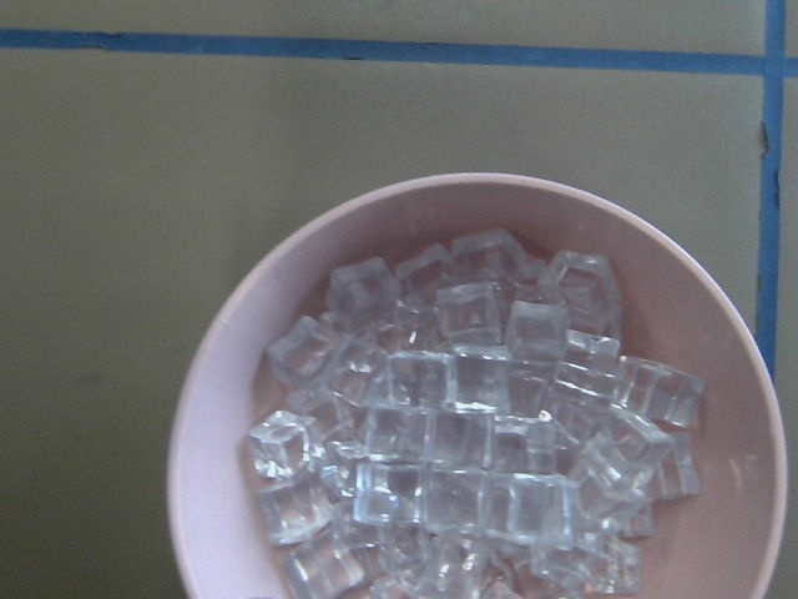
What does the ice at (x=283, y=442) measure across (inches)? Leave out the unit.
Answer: 1.0
